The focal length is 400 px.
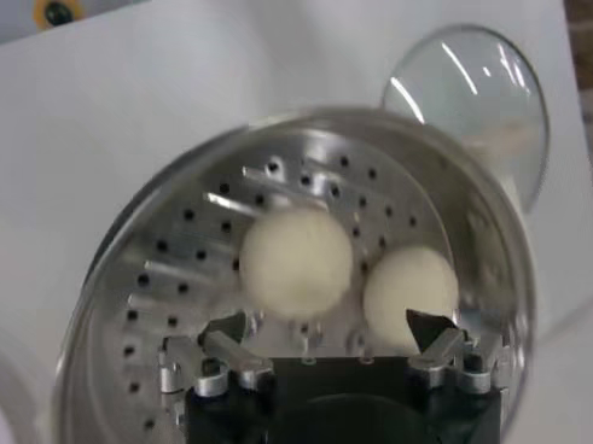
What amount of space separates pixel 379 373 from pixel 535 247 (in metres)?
0.543

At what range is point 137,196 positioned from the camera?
187 mm

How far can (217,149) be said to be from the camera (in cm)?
19.0

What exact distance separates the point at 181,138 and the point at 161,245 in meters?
0.172

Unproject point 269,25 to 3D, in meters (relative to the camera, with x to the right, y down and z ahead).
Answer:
(-0.027, -0.199, 0.406)

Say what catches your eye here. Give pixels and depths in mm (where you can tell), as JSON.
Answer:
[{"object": "glass lid", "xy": [480, 97]}, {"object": "steel steamer", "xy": [283, 278], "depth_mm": 238}]

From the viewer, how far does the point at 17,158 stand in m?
0.341

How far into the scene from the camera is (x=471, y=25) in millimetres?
495

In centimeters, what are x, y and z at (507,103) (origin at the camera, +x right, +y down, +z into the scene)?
(28.7, -16.2, 53.1)

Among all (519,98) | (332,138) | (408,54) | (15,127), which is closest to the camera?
(332,138)

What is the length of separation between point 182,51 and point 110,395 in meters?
0.299

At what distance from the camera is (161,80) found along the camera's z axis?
1.230 ft

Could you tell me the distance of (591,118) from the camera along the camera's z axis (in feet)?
4.087

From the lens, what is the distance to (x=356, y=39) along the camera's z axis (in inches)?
17.39

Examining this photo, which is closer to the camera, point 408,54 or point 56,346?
point 56,346

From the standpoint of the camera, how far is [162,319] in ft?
0.826

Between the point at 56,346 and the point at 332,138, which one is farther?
the point at 56,346

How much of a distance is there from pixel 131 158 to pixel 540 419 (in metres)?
0.586
